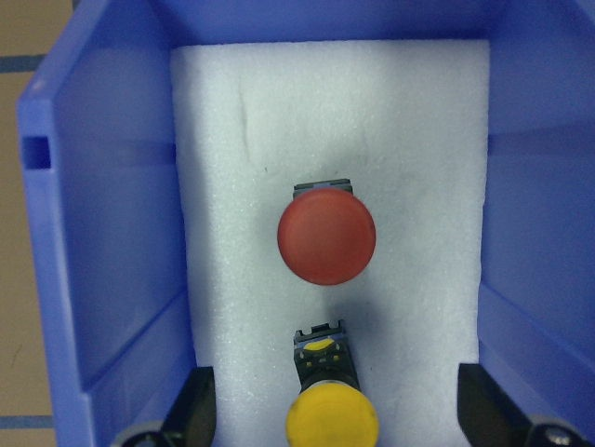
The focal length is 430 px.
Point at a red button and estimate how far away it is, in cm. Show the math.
Position in the image: (327, 232)
Edges: (278, 236), (375, 236)
Size in the image = 375 - 278 = 97 px
Real size ≈ 3.7 cm
Depth = focal length · real size / size in the image = 430 · 3.7 / 97 = 16.4 cm
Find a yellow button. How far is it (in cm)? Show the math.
Position in the image: (331, 414)
Edges: (287, 414), (376, 414)
Size in the image = 376 - 287 = 89 px
Real size ≈ 3.6 cm
Depth = focal length · real size / size in the image = 430 · 3.6 / 89 = 17.4 cm
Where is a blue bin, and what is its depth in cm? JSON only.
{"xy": [96, 116], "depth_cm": 16.0}
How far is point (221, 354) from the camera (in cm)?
25.5
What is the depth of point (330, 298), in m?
0.249
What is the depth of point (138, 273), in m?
0.192
